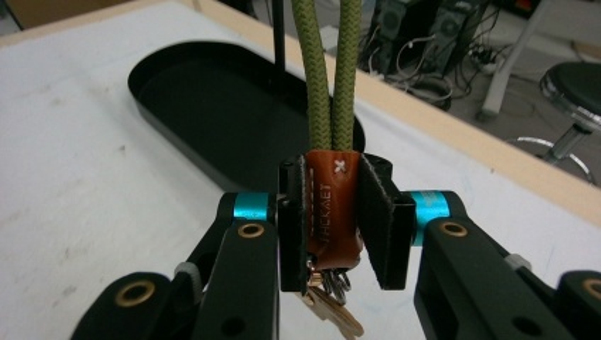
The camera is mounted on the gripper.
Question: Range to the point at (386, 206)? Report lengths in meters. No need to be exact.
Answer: That's 0.08 meters.

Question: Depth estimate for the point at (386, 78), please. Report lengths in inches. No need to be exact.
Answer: Estimated at 62 inches.

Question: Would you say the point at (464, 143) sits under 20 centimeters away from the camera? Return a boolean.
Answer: False

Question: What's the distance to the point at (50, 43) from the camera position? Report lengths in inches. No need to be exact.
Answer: It's about 18 inches away.

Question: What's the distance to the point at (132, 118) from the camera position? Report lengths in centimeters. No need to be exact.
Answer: Close to 34 centimeters.

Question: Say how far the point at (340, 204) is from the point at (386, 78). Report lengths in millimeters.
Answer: 1618 millimeters

